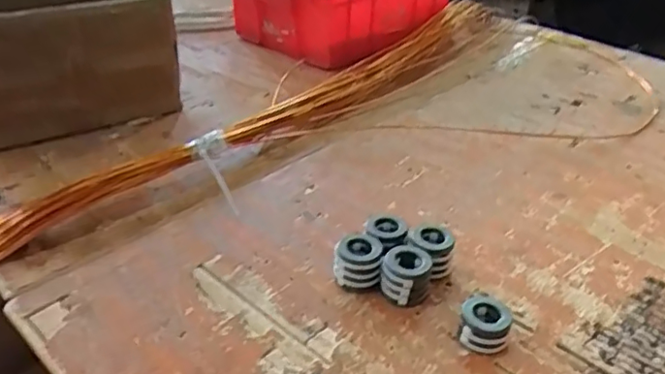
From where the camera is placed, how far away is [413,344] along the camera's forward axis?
1.774ft

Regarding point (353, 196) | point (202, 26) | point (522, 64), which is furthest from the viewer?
point (202, 26)

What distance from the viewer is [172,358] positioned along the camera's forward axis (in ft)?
1.71

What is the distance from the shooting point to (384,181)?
2.539 ft

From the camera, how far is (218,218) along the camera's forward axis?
703mm

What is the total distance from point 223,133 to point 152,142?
0.568 ft

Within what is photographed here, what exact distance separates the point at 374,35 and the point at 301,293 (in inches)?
29.16

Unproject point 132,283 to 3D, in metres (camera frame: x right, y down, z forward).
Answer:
(-0.210, 0.101, 0.606)

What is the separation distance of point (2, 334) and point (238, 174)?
0.41 metres

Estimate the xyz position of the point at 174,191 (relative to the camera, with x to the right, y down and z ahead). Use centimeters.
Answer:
(-21.4, 0.6, 78.0)

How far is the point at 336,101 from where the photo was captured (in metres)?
0.96

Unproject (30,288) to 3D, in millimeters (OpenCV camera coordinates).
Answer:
(-318, 107, 609)

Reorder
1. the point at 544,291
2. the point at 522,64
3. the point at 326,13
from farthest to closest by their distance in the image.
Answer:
1. the point at 522,64
2. the point at 326,13
3. the point at 544,291

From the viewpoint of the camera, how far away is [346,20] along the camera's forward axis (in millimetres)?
1122

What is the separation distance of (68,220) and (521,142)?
0.64 m

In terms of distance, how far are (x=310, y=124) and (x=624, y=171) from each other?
1.538 feet

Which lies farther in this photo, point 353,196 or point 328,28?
point 328,28

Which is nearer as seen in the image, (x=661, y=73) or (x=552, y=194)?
(x=552, y=194)

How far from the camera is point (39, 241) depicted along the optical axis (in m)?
0.66

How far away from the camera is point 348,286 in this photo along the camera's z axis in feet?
1.96

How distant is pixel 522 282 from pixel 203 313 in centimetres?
33.8

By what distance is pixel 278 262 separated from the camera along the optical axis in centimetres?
64.2

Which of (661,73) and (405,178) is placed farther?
(661,73)
